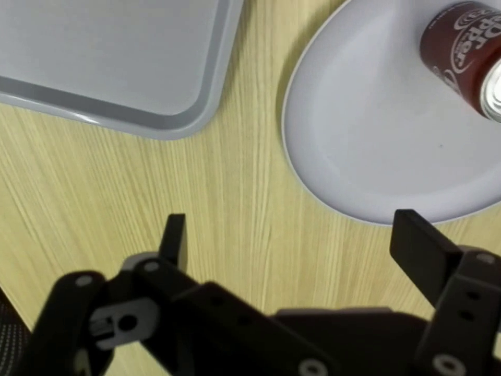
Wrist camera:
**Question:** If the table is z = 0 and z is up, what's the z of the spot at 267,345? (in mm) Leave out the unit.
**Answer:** 296

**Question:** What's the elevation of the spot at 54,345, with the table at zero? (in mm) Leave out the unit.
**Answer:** 296

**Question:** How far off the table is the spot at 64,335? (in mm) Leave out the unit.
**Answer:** 293

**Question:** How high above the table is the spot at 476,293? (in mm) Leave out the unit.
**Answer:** 276

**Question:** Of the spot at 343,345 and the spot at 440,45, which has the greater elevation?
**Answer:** spot at 343,345

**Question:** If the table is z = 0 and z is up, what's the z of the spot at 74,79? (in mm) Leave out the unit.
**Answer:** 0

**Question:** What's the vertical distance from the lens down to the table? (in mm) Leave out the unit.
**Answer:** 336

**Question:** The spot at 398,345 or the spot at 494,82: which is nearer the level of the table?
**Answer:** spot at 494,82

